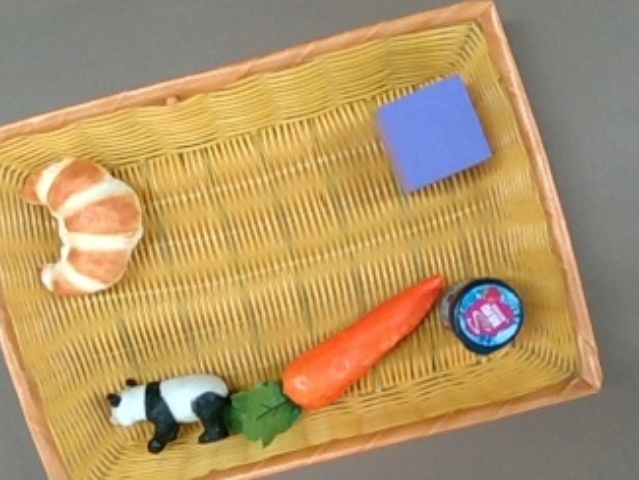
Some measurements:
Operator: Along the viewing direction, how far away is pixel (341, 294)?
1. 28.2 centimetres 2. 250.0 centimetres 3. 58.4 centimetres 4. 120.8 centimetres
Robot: 3
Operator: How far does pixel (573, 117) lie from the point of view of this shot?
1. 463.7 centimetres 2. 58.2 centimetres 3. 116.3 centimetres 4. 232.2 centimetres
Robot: 2
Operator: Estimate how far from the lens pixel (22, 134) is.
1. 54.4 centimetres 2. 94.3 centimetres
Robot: 1
